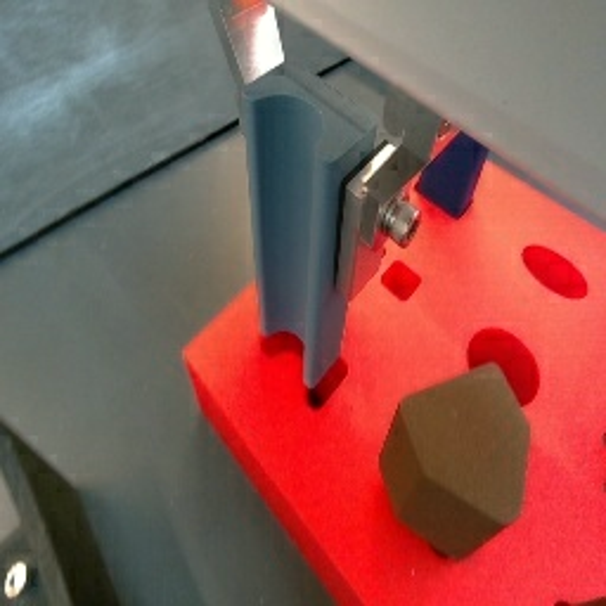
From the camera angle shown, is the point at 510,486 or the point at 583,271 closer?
the point at 510,486

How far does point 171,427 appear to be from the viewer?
22.4 cm

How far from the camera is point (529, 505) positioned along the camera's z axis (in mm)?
156

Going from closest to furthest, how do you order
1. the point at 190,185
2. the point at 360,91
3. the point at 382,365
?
1. the point at 382,365
2. the point at 190,185
3. the point at 360,91

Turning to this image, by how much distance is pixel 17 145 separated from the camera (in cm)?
28.8

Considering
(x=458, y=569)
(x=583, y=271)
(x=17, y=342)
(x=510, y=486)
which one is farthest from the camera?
(x=17, y=342)

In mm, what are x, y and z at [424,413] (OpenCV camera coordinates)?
(43, 27, 122)

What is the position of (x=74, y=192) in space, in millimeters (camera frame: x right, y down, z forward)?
(-185, -69, 306)

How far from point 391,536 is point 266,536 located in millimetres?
75

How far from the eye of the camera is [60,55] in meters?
0.30

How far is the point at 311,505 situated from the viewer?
156 mm

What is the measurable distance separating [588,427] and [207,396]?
0.607 ft

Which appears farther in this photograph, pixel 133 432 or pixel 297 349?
pixel 133 432

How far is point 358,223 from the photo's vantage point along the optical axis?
10.9 centimetres

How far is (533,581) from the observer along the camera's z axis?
0.14m

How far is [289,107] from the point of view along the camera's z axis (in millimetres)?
116

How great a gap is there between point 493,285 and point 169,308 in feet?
0.70

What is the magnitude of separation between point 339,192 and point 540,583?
0.456 ft

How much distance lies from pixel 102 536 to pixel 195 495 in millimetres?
50

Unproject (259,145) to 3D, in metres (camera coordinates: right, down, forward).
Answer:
(-0.012, -0.039, 0.123)

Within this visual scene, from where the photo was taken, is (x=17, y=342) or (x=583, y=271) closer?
(x=583, y=271)

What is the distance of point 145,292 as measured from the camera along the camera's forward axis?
0.893 ft

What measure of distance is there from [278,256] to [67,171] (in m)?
0.25
